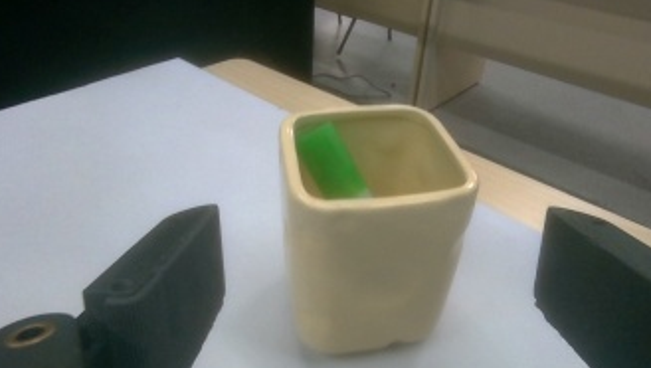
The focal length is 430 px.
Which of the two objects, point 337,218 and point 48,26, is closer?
point 337,218

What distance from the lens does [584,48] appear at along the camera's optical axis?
1.276 m

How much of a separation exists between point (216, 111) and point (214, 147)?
69 millimetres

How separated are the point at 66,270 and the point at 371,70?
1.949 metres

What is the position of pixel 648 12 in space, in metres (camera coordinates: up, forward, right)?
(0.465, 1.143, 0.875)

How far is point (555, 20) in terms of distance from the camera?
1.290 metres

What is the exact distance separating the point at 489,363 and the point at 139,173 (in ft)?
1.005

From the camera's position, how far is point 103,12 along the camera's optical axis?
68.9cm

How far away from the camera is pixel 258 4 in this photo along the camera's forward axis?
3.023 feet

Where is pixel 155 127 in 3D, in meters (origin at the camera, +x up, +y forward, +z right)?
(0.055, 0.429, -0.166)

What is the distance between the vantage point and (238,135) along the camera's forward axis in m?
0.423

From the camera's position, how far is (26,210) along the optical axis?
1.086ft

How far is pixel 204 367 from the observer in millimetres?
236

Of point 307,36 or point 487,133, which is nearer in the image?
point 307,36

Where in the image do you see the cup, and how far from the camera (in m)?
[378, 238], 0.178 m

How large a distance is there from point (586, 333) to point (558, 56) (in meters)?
1.486

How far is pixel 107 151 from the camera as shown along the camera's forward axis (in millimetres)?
397

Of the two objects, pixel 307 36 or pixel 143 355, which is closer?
pixel 143 355
